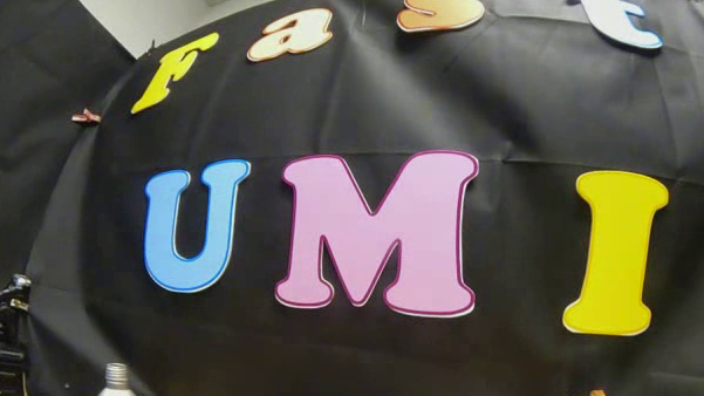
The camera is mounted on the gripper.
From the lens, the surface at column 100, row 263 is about 95.0 cm away.
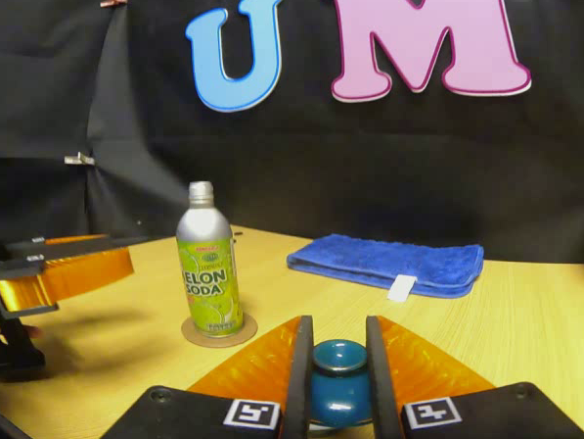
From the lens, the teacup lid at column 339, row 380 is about 10.5 cm away.
